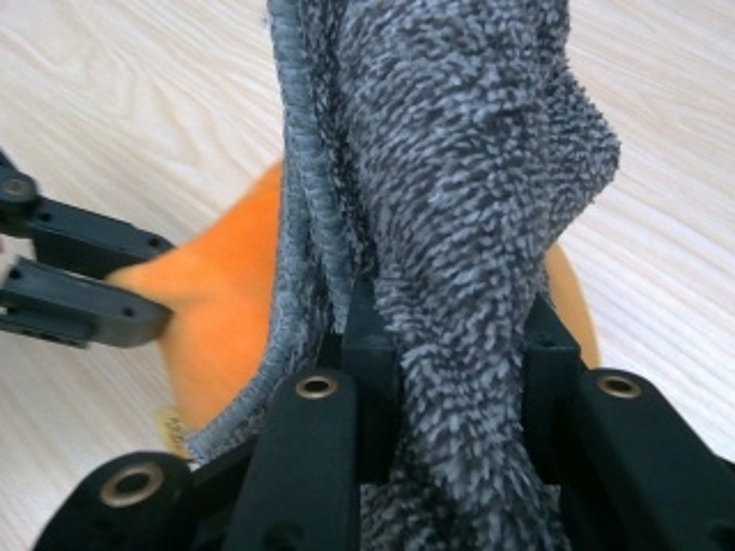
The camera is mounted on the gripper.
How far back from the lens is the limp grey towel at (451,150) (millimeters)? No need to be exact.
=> 77mm
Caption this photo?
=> Robot grippers holding a grey cloth and orange item
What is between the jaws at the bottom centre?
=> It is a fuzzy grey cloth, bunched up like a towel.
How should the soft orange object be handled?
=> Pinch it gently and avoid pulling hard, so the fabric isn't stretched or torn.
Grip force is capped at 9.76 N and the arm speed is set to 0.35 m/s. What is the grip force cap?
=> The grip force is capped at 9.76 N.
